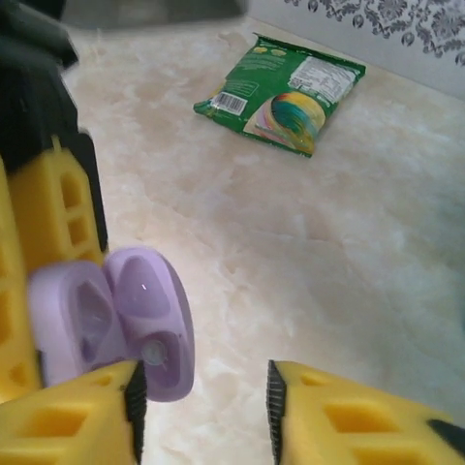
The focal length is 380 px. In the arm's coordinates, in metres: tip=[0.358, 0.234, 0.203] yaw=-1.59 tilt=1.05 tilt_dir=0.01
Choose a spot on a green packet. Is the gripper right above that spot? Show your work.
Green packet: at (279, 96)
Spot straight below the gripper: (219, 452)
Gap right in the picture ≈ 0.070 m
Gap up in the picture ≈ 0.317 m
Picture right, in the arm's axes = (cos(yaw), sin(yaw)) = (cos(-1.59), sin(-1.59)) = (-0.019, -1.000)
Picture up, in the arm's axes = (-sin(yaw), cos(yaw)) = (1.000, -0.019)
Move = gap right · picture right + gap up · picture up = 0.070 · (-0.019, -1.000) + 0.317 · (1.000, -0.019) = (0.316, -0.076) m
New position = tip + move = (0.358, 0.234) + (0.316, -0.076) = (0.674, 0.158) m
Distance to move = √(0.316² + (-0.076)²) = 0.325 m
Lined up (within 0.02 m)? 0.325 ≥ 0.02, so no
